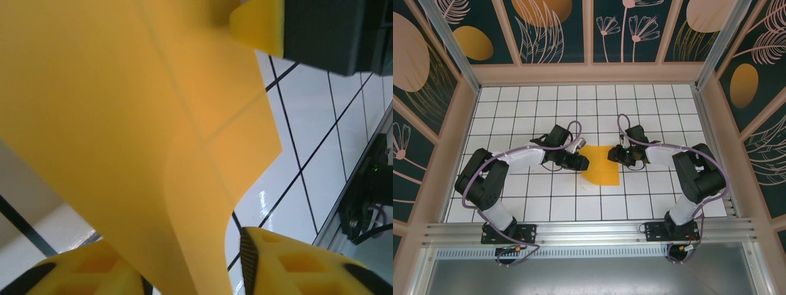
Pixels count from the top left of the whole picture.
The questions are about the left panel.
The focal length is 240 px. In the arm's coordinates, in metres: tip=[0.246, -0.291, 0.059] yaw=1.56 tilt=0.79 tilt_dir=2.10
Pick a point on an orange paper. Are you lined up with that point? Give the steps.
Orange paper: pixel (123, 123)
Where the gripper would land if it went straight down: (137, 205)
Error right in the picture ~ -0.006 m
Error up in the picture ~ 0.045 m
Picture right, in the arm's axes = (cos(yaw), sin(yaw)) = (cos(1.56), sin(1.56)) = (0.011, 1.000)
Picture up, in the arm's axes = (-sin(yaw), cos(yaw)) = (-1.000, 0.011)
Move = error right * picture right + error up * picture up = -0.006 * (0.011, 1.000) + 0.045 * (-1.000, 0.011) = (-0.045, -0.006) m
New position = tip + move = (0.246, -0.291) + (-0.045, -0.006) = (0.201, -0.297) m
Length of the move = sqrt((-0.045)**2 + (-0.006)**2) = 0.045 m
Lined up (within 0.02 m)? 0.045 >= 0.02, so no
